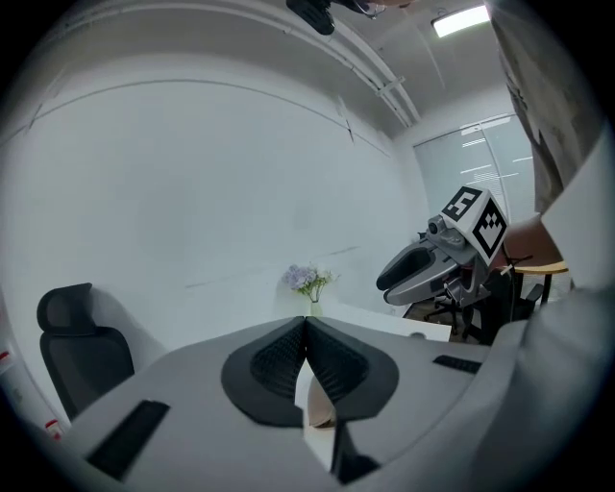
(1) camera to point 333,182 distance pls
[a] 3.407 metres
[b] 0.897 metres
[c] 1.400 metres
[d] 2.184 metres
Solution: b
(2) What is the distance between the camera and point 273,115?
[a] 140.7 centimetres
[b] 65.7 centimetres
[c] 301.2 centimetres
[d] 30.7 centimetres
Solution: b
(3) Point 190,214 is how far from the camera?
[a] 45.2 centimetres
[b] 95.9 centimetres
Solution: a
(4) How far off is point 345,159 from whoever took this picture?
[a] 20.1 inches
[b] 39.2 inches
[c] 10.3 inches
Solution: b
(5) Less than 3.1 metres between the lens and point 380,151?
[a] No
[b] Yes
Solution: b
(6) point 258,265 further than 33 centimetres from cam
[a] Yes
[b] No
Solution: a
